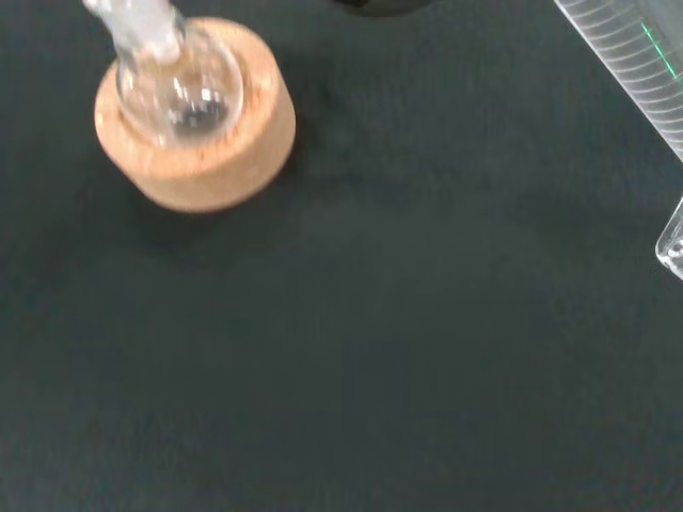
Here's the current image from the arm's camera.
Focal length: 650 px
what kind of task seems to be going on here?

handling lab glassware, it seems

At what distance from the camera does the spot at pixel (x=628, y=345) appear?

9.2 inches

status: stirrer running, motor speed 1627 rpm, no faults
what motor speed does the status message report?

the motor speed is 1627 rpm.

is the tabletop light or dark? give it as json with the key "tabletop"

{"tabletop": "dark"}

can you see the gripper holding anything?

no, nothing visible

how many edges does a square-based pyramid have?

a square-based pyramid has 8 edges.

